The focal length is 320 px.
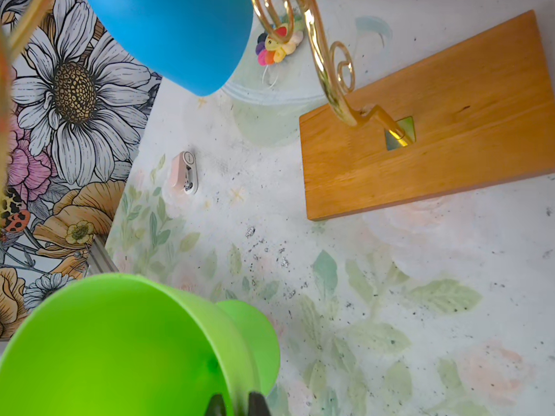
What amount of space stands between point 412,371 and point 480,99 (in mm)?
231

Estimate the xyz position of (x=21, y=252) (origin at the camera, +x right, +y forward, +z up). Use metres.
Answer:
(-0.547, 0.619, -0.088)

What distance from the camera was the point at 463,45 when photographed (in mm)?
314

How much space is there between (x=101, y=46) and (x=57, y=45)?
2.97 inches

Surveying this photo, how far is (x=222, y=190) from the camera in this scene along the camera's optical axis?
49.2 cm

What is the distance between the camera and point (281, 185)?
1.408ft

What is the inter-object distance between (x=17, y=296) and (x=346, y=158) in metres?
0.754

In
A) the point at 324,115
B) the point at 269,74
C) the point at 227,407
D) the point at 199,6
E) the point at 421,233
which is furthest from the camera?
the point at 269,74

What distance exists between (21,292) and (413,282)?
0.784 meters

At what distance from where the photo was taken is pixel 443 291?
309 mm

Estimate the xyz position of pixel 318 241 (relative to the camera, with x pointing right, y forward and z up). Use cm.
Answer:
(4.5, 38.6, -3.9)

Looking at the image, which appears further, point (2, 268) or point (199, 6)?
point (2, 268)

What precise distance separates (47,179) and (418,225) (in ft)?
2.174

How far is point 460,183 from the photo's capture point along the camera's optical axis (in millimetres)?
298

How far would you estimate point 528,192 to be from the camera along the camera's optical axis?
28.9cm

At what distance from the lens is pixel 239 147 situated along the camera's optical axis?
19.02 inches

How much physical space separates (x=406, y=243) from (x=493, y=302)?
0.079 meters

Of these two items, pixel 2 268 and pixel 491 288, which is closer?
pixel 491 288

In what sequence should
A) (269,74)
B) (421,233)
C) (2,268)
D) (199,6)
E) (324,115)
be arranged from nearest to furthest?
1. (199,6)
2. (421,233)
3. (324,115)
4. (269,74)
5. (2,268)

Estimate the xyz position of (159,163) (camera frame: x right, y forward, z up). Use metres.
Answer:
(-0.231, 0.604, 0.078)

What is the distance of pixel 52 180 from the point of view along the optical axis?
0.611 meters

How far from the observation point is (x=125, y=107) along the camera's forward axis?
26.14 inches

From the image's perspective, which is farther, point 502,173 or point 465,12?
point 465,12
